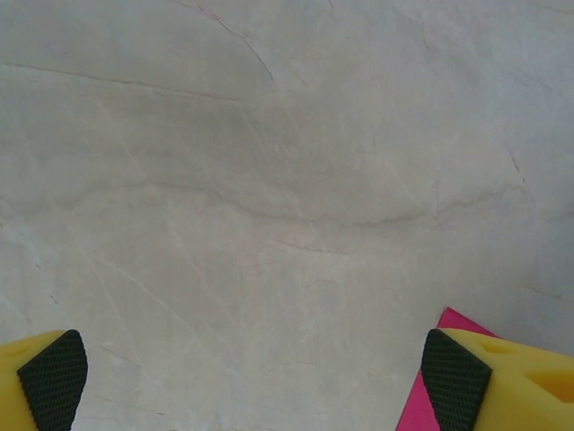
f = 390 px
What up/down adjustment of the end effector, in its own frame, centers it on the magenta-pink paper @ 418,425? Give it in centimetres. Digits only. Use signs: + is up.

-12.8

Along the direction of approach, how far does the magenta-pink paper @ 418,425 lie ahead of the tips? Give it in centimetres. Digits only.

6.8

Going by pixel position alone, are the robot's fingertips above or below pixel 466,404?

above

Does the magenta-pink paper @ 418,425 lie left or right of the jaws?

right

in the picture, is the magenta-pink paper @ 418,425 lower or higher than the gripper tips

lower

